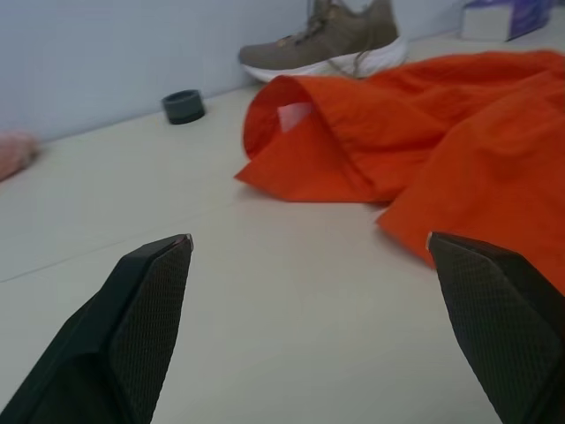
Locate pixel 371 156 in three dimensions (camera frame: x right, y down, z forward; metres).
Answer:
(0.073, -0.047, 0.293)

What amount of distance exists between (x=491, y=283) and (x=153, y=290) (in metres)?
0.07

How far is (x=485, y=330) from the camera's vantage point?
0.248 feet

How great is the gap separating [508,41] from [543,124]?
0.53 metres

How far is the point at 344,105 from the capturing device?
0.939 feet

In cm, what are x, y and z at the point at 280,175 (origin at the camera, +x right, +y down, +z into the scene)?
(-0.3, -3.3, 30.8)

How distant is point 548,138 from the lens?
22.3 cm

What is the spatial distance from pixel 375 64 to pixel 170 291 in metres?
0.55

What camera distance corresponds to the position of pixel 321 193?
11.60 inches

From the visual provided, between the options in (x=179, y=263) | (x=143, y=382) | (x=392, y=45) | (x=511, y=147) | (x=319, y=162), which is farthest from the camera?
(x=392, y=45)

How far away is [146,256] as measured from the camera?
0.08 m

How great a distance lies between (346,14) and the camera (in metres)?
0.55

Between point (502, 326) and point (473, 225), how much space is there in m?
0.17

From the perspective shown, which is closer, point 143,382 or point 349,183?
point 143,382

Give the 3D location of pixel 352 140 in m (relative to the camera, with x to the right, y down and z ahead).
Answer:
(0.057, -0.060, 0.291)

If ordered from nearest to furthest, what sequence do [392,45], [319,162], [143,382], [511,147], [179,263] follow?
1. [143,382]
2. [179,263]
3. [511,147]
4. [319,162]
5. [392,45]

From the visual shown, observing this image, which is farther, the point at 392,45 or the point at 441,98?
the point at 392,45

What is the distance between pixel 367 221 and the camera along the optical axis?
0.25 meters

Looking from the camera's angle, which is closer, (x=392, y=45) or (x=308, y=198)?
(x=308, y=198)

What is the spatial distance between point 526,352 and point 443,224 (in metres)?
0.17

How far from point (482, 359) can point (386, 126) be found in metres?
0.24

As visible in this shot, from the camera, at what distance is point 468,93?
32.3cm

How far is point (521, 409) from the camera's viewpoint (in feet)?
0.21
